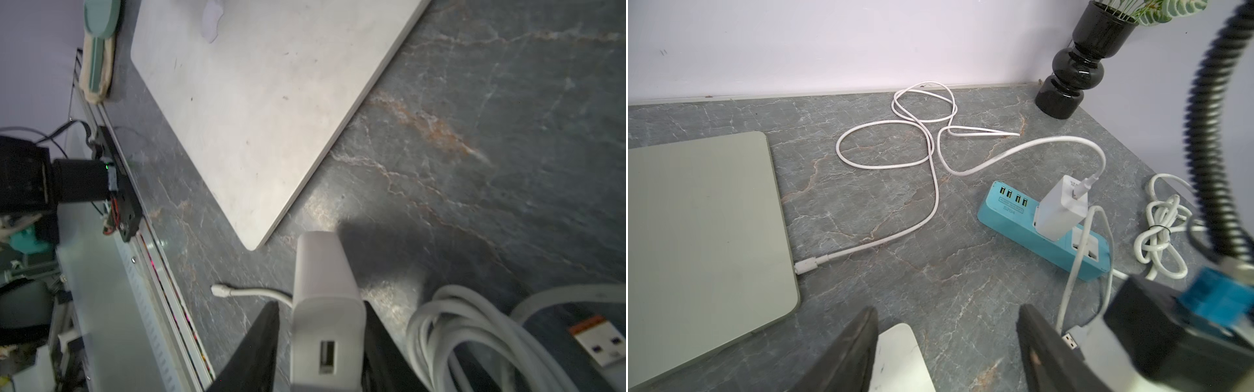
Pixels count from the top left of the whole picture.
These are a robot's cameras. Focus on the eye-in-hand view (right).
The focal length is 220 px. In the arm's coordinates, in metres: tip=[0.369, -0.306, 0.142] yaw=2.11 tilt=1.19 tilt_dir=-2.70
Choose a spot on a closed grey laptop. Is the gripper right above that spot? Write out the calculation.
Closed grey laptop: at (703, 238)
Going straight down, the gripper lands at: (909, 354)
Gap right in the picture ≈ -0.190 m
Gap up in the picture ≈ 0.075 m
Picture right, in the arm's axes = (cos(yaw), sin(yaw)) = (cos(2.11), sin(2.11)) = (-0.513, 0.858)
Picture up, in the arm's axes = (-sin(yaw), cos(yaw)) = (-0.858, -0.513)
Move = gap right × picture right + gap up × picture up = -0.190 × (-0.513, 0.858) + 0.075 × (-0.858, -0.513) = (0.033, -0.201) m
New position = tip + move = (0.369, -0.306) + (0.033, -0.201) = (0.402, -0.507) m
Distance to move = √(0.033² + (-0.201)²) = 0.204 m
Lined up (within 0.02 m)? 0.204 ≥ 0.02, so no
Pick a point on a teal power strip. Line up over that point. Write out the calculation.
Teal power strip: at (1011, 216)
Going straight down, the gripper lands at: (909, 354)
Gap right in the picture ≈ 0.106 m
Gap up in the picture ≈ 0.128 m
Picture right, in the arm's axes = (cos(yaw), sin(yaw)) = (cos(2.11), sin(2.11)) = (-0.513, 0.858)
Picture up, in the arm's axes = (-sin(yaw), cos(yaw)) = (-0.858, -0.513)
Move = gap right × picture right + gap up × picture up = 0.106 × (-0.513, 0.858) + 0.128 × (-0.858, -0.513) = (-0.164, 0.025) m
New position = tip + move = (0.369, -0.306) + (-0.164, 0.025) = (0.205, -0.281) m
Distance to move = √((-0.164)² + 0.025²) = 0.166 m
Lined up before moving (within 0.02 m)? 0.166 ≥ 0.02, so no
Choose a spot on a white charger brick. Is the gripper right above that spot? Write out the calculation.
White charger brick: at (1058, 211)
Going straight down, the gripper lands at: (909, 354)
Gap right in the picture ≈ 0.140 m
Gap up in the picture ≈ 0.115 m
Picture right, in the arm's axes = (cos(yaw), sin(yaw)) = (cos(2.11), sin(2.11)) = (-0.513, 0.858)
Picture up, in the arm's axes = (-sin(yaw), cos(yaw)) = (-0.858, -0.513)
Move = gap right × picture right + gap up × picture up = 0.140 × (-0.513, 0.858) + 0.115 × (-0.858, -0.513) = (-0.170, 0.061) m
New position = tip + move = (0.369, -0.306) + (-0.170, 0.061) = (0.199, -0.245) m
Distance to move = √((-0.170)² + 0.061²) = 0.181 m
Lined up (within 0.02 m)? 0.181 ≥ 0.02, so no
